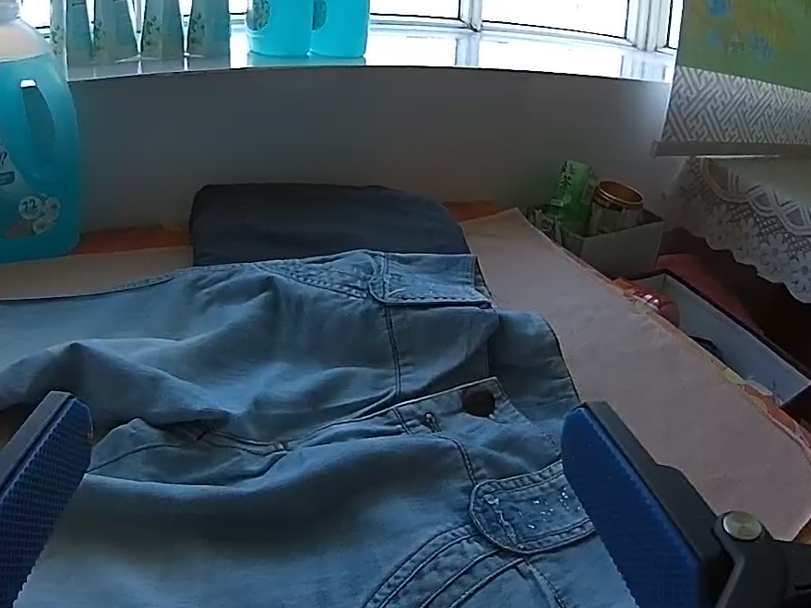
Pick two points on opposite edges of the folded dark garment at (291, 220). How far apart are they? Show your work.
Real span ≈ 26.7 cm
Opposite edges: (188, 225), (451, 214)
Apparent span = sqrt((451 - 188)^2 + (225 - 214)^2) = 263 px
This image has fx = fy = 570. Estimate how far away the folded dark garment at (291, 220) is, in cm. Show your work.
Depth = focal length * real span / apparent span = 570 * 26.7 / 263 = 57.9 cm
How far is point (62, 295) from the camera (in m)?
0.496
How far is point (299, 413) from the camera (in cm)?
33.8
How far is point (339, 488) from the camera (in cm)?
27.9
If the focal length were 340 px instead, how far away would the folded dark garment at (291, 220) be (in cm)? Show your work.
Depth = focal length * real span / apparent span = 340 * 26.7 / 263 = 34.5 cm
